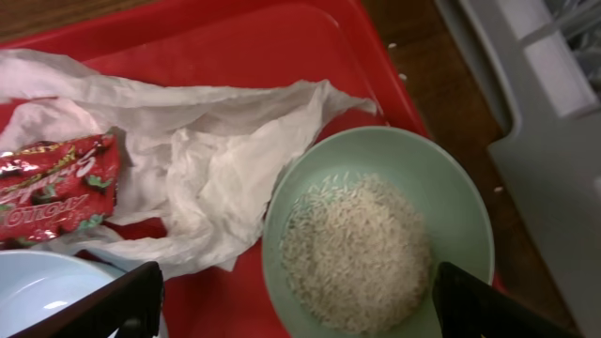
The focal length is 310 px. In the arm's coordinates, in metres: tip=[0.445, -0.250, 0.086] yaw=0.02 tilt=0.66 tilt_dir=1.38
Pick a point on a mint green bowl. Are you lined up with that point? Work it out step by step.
Mint green bowl: at (385, 150)
Going straight down, the gripper lands at: (279, 258)
Gap right in the picture ≈ 0.057 m
Gap up in the picture ≈ 0.058 m
Picture right, in the arm's axes = (cos(yaw), sin(yaw)) = (cos(0.02), sin(0.02)) = (1.000, 0.020)
Picture up, in the arm's axes = (-sin(yaw), cos(yaw)) = (-0.020, 1.000)
Move = gap right * picture right + gap up * picture up = 0.057 * (1.000, 0.020) + 0.058 * (-0.020, 1.000) = (0.056, 0.059) m
Target = tip + move = (0.445, -0.250) + (0.056, 0.059) = (0.501, -0.191) m
Distance to move = sqrt(0.056^2 + 0.059^2) = 0.081 m
Lined up (within 0.02 m)? 0.081 >= 0.02, so no
